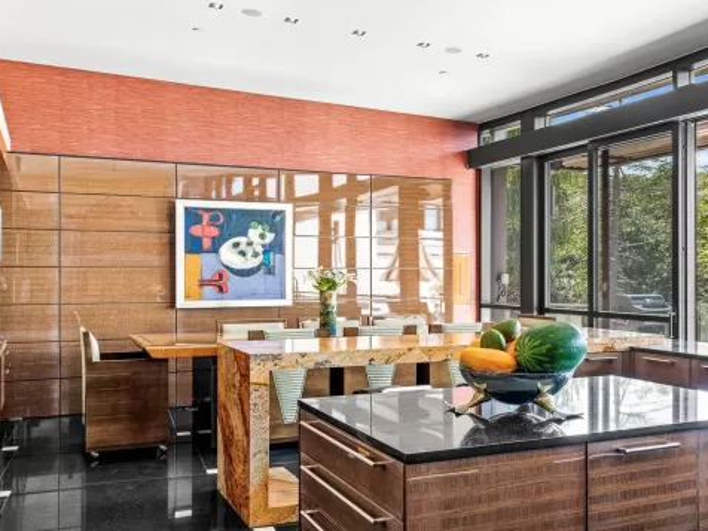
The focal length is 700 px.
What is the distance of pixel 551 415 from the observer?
6.62 feet

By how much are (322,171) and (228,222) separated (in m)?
1.29

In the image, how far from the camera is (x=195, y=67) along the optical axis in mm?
7027

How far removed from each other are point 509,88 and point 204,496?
535 cm

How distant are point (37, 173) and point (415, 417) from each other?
585cm

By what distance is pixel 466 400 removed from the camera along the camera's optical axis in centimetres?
228

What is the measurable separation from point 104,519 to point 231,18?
150 inches

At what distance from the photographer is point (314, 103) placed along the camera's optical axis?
826cm

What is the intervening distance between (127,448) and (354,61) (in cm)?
400

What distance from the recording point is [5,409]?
6635mm

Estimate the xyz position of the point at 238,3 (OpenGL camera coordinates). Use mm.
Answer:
(-867, 1982, -5352)

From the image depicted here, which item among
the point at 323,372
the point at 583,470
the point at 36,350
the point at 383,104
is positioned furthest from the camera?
the point at 383,104

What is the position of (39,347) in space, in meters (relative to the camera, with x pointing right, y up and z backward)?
(-2.98, -0.78, -6.80)

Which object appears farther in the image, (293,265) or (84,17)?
(293,265)

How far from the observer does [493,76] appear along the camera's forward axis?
7.14m

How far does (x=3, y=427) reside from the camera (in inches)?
255

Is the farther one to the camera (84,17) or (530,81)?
(530,81)

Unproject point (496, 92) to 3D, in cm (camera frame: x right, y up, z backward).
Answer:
(160, 194, -777)

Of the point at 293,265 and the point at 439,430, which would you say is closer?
the point at 439,430

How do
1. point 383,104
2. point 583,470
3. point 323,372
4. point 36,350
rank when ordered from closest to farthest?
point 583,470
point 323,372
point 36,350
point 383,104

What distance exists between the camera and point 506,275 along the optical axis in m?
8.79

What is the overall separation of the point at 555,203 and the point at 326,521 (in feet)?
21.0

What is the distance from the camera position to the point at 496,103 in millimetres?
8219
